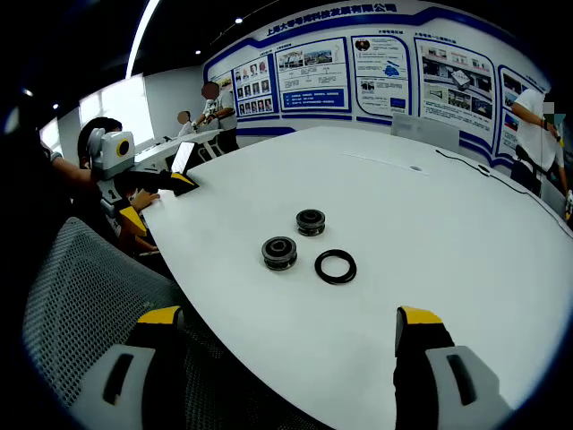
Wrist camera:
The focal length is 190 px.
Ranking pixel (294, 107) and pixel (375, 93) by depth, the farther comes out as pixel (294, 107).
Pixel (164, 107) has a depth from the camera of 9 feet.
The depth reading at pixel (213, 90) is 6 feet.
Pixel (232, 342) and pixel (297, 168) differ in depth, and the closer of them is pixel (232, 342).
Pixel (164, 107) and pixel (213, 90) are 7 feet apart.
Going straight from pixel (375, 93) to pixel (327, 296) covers 8 feet.
